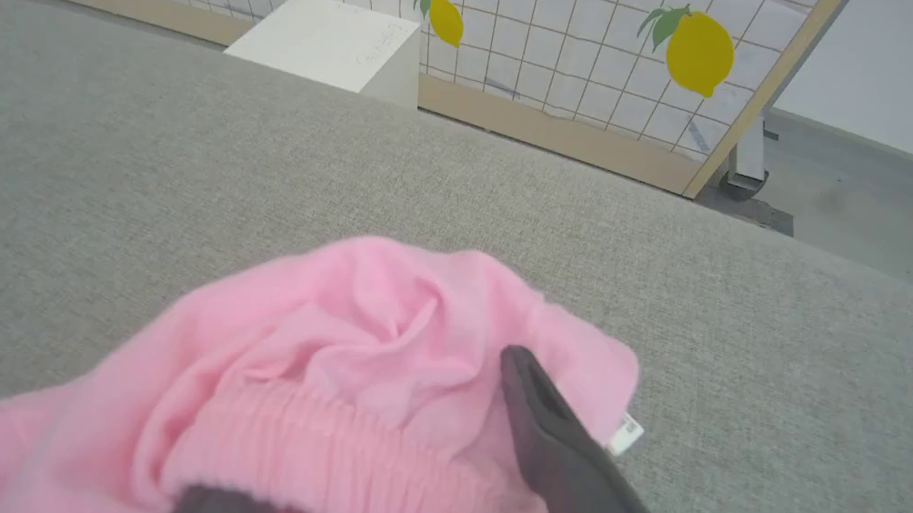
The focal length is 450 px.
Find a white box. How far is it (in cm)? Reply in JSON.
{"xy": [329, 41], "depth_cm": 59.5}
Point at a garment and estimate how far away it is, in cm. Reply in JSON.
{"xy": [301, 391], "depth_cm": 8.9}
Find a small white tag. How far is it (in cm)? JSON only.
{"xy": [628, 439], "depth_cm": 13.2}
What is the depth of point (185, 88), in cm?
21.4
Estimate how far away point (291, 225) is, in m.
0.169
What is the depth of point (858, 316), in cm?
16.1
